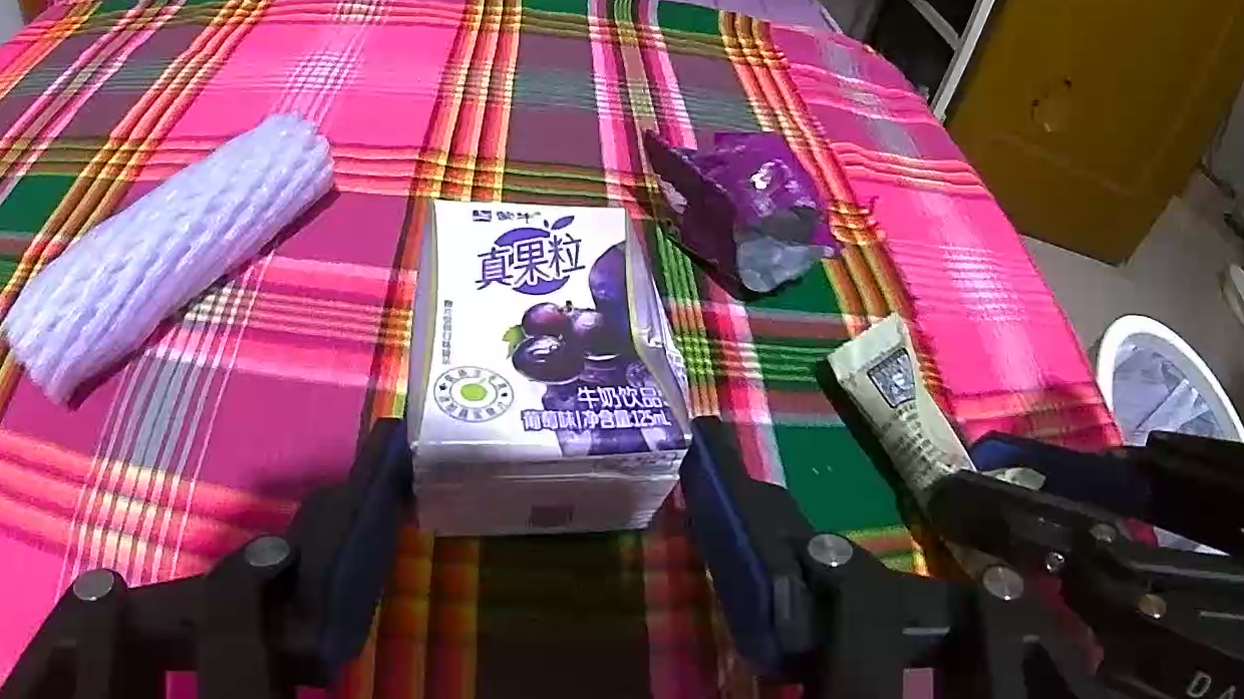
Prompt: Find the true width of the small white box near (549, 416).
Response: 0.054 meters

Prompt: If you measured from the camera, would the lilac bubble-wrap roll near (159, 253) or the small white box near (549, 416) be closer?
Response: the small white box

